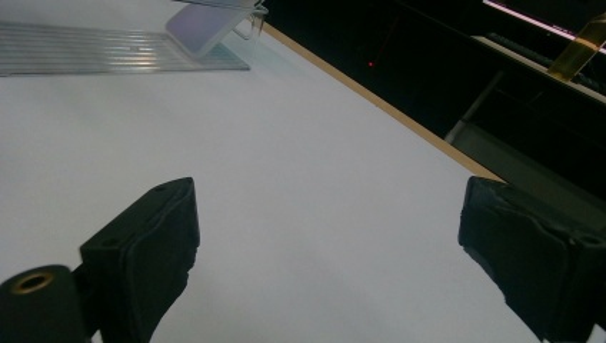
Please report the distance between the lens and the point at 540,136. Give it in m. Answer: 1.4 metres
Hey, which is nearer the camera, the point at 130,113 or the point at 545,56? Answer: the point at 130,113
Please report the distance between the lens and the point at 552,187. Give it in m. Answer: 1.4 metres
